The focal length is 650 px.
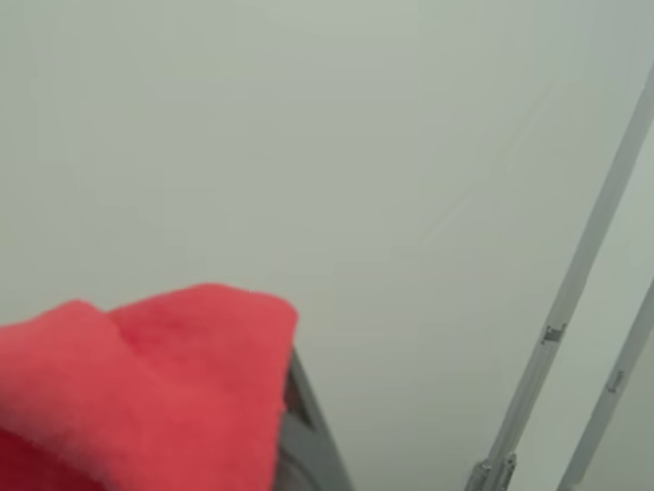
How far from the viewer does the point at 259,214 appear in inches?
30.14

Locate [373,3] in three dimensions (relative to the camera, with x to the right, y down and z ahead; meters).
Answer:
(0.049, -0.268, 0.745)

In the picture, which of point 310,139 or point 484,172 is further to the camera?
point 484,172

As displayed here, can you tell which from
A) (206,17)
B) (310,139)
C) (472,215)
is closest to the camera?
(206,17)

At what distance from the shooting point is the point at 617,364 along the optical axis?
114.5cm

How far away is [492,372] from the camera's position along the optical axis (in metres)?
1.17

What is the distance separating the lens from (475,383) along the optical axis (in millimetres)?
1153

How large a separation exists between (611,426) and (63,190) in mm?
948

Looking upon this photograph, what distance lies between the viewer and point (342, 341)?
0.93 m

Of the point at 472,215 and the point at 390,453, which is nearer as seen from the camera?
the point at 472,215

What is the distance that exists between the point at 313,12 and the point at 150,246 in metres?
0.31

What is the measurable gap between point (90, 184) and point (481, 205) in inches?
22.78

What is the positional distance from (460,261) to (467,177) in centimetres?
13.7

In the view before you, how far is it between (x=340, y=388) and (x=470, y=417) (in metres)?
0.34

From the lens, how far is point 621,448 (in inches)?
43.16

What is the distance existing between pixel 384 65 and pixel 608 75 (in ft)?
1.40

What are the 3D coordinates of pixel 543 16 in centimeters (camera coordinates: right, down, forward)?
(28.0, -29.9, 90.2)

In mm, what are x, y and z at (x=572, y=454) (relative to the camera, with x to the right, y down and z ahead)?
(451, 387, 1219)

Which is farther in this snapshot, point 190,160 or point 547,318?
point 547,318

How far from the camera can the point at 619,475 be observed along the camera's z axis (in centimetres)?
109.7

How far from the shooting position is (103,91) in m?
0.61

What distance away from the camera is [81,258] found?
2.158 ft

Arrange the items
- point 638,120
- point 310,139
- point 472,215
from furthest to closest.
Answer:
point 638,120
point 472,215
point 310,139
